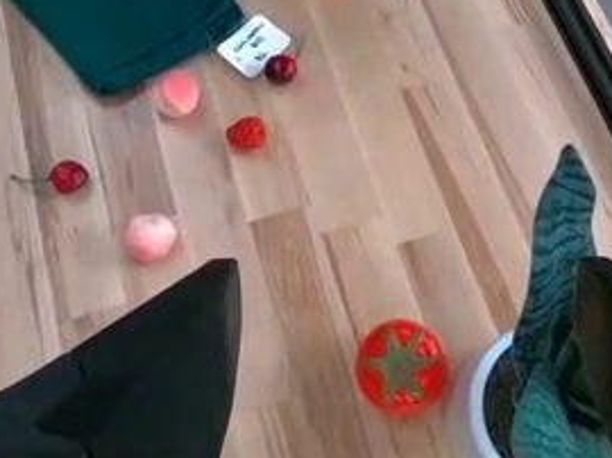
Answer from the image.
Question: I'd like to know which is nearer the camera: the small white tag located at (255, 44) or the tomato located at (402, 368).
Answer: The tomato is closer.

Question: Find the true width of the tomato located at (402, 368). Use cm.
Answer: roughly 5.3 cm

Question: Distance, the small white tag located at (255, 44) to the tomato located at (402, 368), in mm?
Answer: Straight line: 263 mm.

